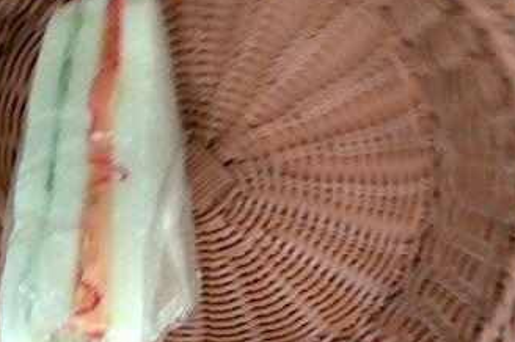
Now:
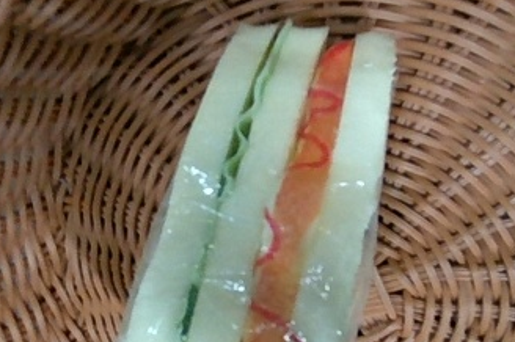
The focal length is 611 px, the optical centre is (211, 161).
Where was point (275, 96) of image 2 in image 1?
[83, 38]
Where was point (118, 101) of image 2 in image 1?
[2, 93]
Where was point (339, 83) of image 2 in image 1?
[117, 16]
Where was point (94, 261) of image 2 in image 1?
hidden
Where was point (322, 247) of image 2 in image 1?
[124, 112]
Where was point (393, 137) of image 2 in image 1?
[185, 52]
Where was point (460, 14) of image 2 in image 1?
out of view
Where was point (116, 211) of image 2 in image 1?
hidden
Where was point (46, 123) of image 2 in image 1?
out of view
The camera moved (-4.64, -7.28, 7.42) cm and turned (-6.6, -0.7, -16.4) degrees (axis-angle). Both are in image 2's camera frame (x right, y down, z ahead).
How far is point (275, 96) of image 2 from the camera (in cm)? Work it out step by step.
Same point in image 1: (83, 38)
Lens distortion: small
With the camera's turn undone = (83, 38) rotated by (6.6, 0.7, 16.4) degrees = (138, -68)
Shift in y = -68 − 96 = -164 px
Pixels from centre = -68 − 161 = -229 px
Depth = (focal length × move down − pixels from centre × move ahead) / shift = (611 × (-7.28) − (-229) × 7.42) / (-164) = (-4448.08 − (-1699.18)) / (-164) = -2748.9 / (-164) = 16.8 cm
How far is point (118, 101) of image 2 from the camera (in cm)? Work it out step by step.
Same point in image 1: (2, 93)
Lens distortion: small
With the camera's turn undone = (2, 93) rotated by (6.6, 0.7, 16.4) degrees = (43, -35)
Shift in y = -35 − 101 = -136 px
Pixels from centre = -35 − 161 = -196 px
Depth = (focal length × move down − pixels from centre × move ahead) / shift = (611 × (-7.28) − (-196) × 7.42) / (-136) = (-4448.08 − (-1454.32)) / (-136) = -2993.76 / (-136) = 22.0 cm
